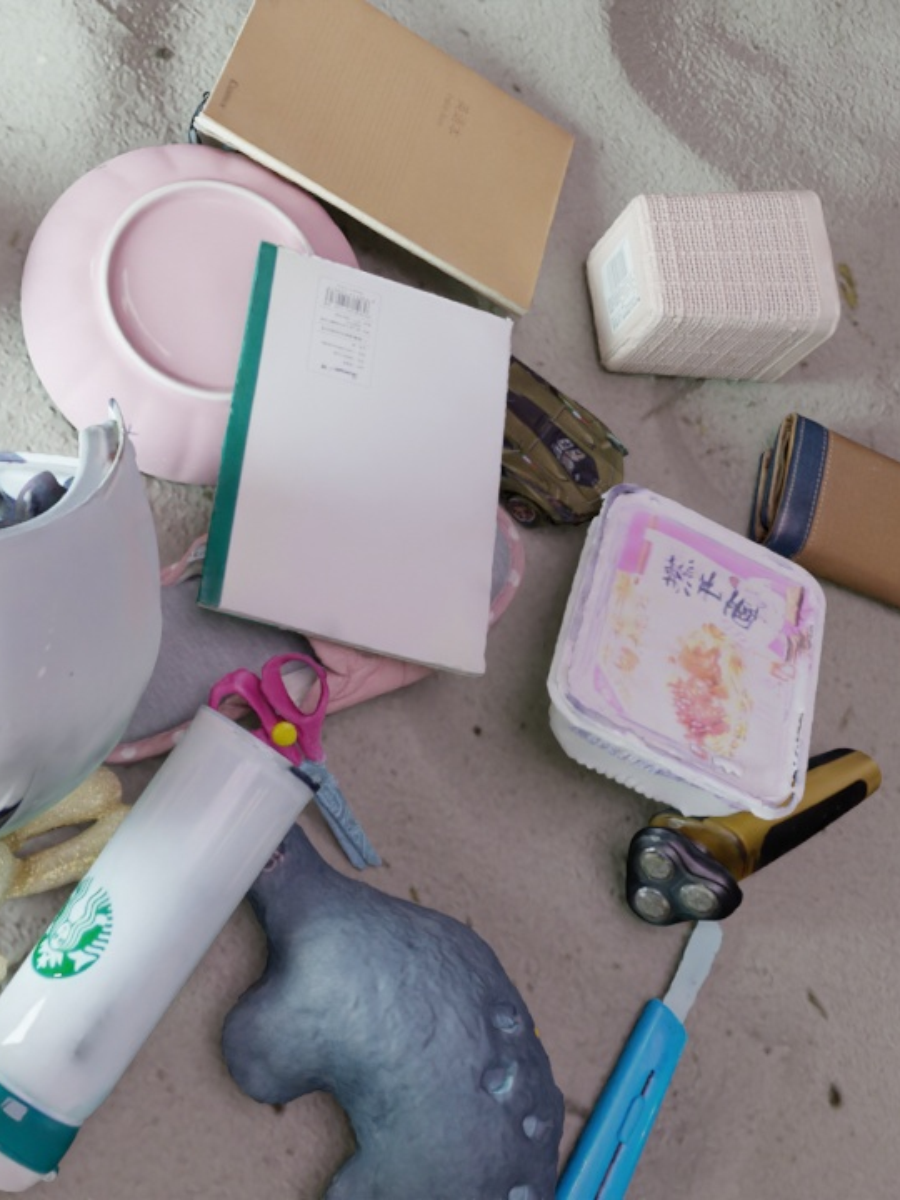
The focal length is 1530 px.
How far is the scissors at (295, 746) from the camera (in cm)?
75.0
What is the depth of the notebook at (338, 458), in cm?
77.8
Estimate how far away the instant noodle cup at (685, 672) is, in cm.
79.8
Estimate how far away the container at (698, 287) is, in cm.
87.9
